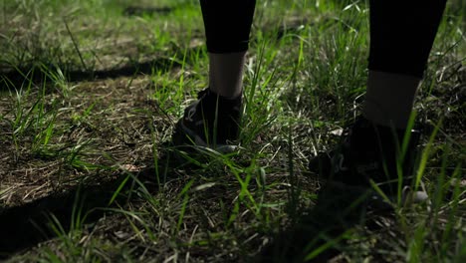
Estimate depth: the black sneaker at pixel column 372, row 161.
A) 1.35 m B) 2.27 m C) 0.81 m D) 0.48 m
-> A
